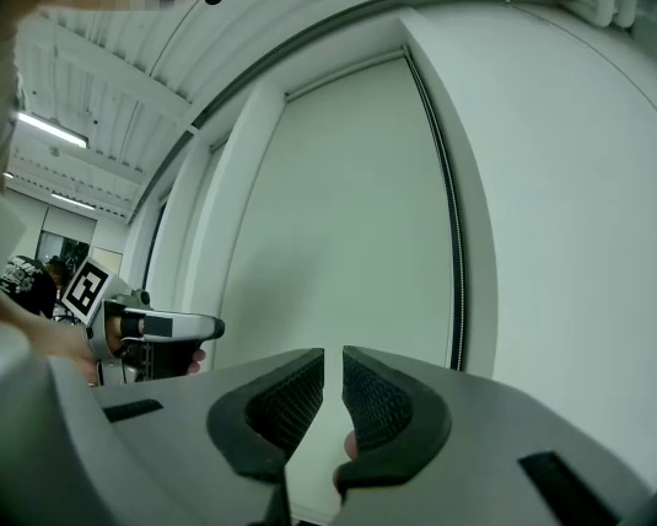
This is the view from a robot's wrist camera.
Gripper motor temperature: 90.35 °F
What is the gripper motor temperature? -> 90.35 °F
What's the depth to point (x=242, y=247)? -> roughly 0.757 meters
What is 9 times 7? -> 9 times 7 is 63.
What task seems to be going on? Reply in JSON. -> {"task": "operating a window blind by its bead chain with hand-held grippers"}
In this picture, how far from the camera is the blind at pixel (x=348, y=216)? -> roughly 0.573 meters
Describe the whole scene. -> A wide-angle view shows a white room with tall windows covered by pale blinds, and a dark bead chain hanging beside the nearest one. Two grippers are in view, one at the bottom and one at the left with a black-and-white square marker. Ceiling lights and a person in a dark top with white print can be seen in the background at the left.
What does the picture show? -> A gripper with dark textured fingertips points towards a tall window covered by a pale blind, with a second gripper at the left.
